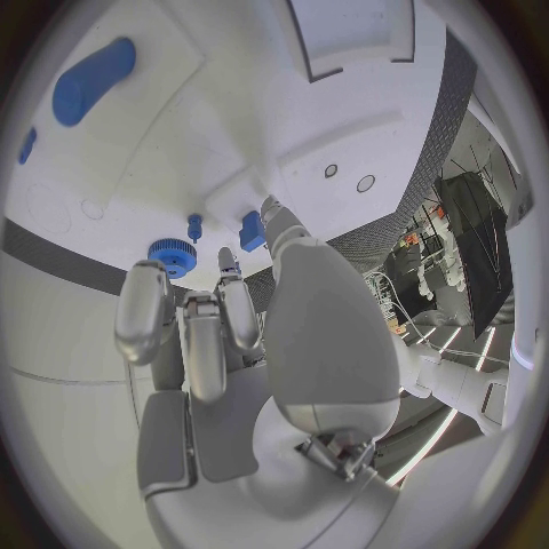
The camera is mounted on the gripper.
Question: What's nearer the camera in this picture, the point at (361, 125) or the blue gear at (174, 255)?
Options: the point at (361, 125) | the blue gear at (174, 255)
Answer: the point at (361, 125)

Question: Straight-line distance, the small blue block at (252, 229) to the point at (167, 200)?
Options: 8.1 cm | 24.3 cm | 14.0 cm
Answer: 8.1 cm

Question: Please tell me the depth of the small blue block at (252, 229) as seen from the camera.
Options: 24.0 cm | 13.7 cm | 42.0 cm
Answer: 13.7 cm

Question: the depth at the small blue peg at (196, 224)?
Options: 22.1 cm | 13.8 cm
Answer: 13.8 cm

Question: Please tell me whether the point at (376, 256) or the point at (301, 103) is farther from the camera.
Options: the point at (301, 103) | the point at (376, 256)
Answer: the point at (376, 256)

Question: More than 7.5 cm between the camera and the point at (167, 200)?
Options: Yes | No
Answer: Yes

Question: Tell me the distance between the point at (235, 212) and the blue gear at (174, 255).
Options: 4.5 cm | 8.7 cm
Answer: 8.7 cm

